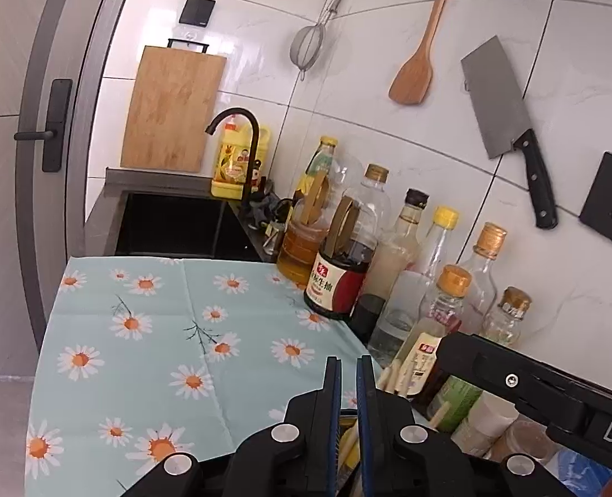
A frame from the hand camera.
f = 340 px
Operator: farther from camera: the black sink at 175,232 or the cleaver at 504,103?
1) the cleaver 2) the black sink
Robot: 2
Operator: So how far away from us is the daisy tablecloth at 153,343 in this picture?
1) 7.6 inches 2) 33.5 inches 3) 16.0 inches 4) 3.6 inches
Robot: 3
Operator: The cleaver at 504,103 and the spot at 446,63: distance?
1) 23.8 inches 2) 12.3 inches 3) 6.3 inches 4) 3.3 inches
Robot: 3
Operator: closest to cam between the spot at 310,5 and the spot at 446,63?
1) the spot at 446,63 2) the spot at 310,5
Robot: 1
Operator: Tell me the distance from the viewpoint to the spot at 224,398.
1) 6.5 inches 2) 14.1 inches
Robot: 2
